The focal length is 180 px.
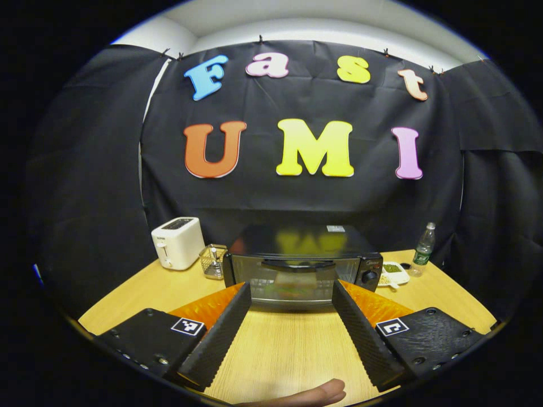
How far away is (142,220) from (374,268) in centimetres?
96.3

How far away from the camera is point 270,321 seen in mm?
332

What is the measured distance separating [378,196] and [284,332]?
26.68 inches

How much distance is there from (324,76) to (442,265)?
51.71 inches

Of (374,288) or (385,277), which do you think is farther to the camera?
(385,277)

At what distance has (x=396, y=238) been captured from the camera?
27.17 inches

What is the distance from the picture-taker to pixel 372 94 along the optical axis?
0.66 meters

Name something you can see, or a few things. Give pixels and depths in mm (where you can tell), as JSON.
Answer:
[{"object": "wooden table", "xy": [285, 350]}, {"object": "black electric oven", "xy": [300, 264], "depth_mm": 302}, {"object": "small wire basket", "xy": [212, 261]}, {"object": "water bottle", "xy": [423, 249]}, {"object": "sandwich", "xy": [291, 289], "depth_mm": 349}, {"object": "divided snack dish", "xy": [393, 273], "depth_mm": 430}]

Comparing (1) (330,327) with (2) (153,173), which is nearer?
(1) (330,327)

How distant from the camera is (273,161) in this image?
0.75 metres

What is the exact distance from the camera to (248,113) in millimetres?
731

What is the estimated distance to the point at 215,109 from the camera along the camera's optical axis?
729 millimetres

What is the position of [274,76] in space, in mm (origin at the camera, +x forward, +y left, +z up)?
(697, 14, 724)

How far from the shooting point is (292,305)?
0.34m

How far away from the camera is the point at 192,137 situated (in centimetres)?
74.5

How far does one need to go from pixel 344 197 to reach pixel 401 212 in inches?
11.74

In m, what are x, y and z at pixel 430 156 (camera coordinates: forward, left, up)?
(0.605, -0.768, 0.277)

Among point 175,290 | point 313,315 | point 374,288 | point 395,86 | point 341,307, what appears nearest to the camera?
point 341,307
